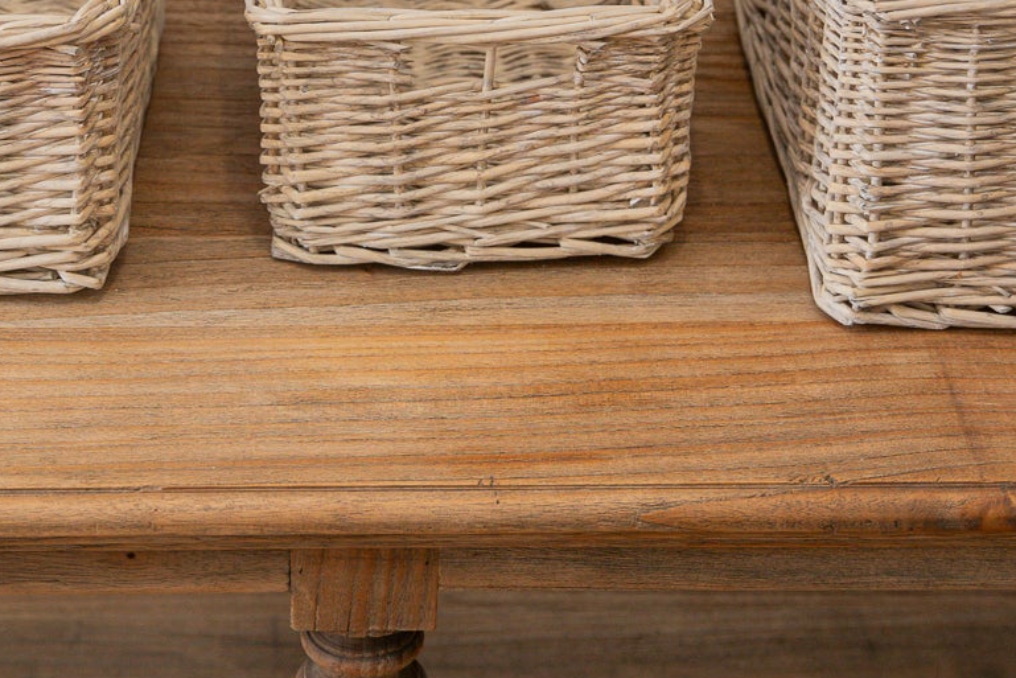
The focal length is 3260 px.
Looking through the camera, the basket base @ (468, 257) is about 1.581 m away.
